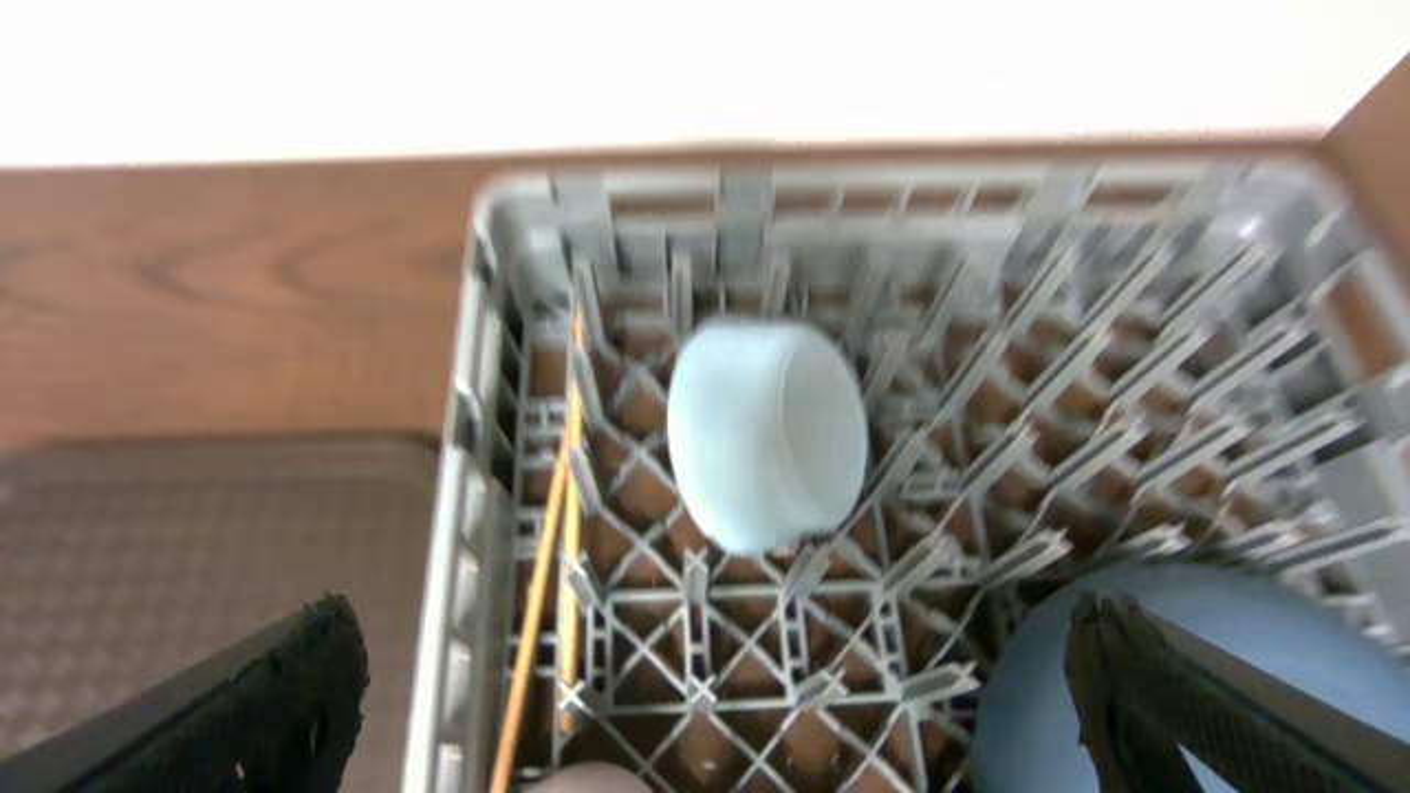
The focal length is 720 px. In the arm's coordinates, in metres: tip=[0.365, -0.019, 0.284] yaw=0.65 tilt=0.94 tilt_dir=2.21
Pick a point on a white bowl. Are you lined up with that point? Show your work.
White bowl: pixel (765, 410)
Where the gripper would land if lowered vertically: (694, 751)
Offset right in the image ~ 0.029 m
Offset up in the image ~ 0.126 m
Image right, in the arm's axes = (cos(yaw), sin(yaw)) = (cos(0.65), sin(0.65)) = (0.796, 0.605)
Image up, in the arm's axes = (-sin(yaw), cos(yaw)) = (-0.605, 0.796)
Move = offset right * image right + offset up * image up = 0.029 * (0.796, 0.605) + 0.126 * (-0.605, 0.796) = (-0.053, 0.118) m
New position = tip + move = (0.365, -0.019) + (-0.053, 0.118) = (0.312, 0.099) m
Distance to move = sqrt((-0.053)**2 + 0.118**2) = 0.129 m
Lined up (within 0.02 m)? 0.129 >= 0.02, so no
